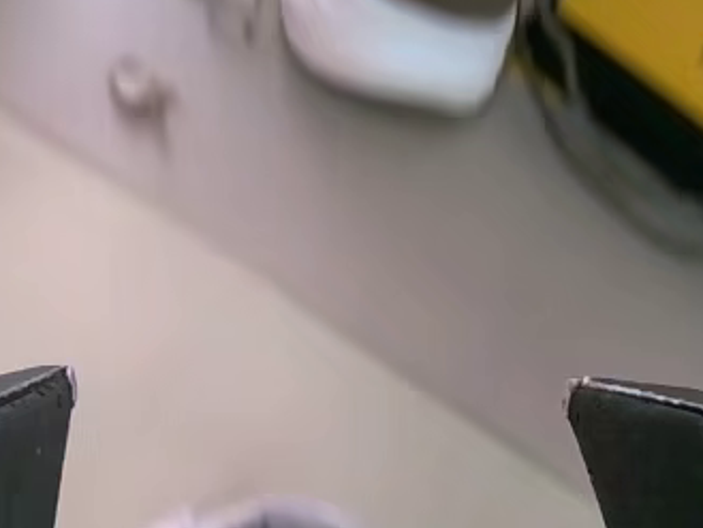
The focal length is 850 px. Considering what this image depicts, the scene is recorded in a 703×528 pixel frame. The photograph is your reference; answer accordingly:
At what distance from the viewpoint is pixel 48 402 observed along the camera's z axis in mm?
90

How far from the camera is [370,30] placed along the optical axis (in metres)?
0.308

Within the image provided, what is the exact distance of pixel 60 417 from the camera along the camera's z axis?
95 mm

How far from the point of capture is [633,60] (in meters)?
0.350

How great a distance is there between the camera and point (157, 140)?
10.54 inches

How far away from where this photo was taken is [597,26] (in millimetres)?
347

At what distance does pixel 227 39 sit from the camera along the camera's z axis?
0.997 ft
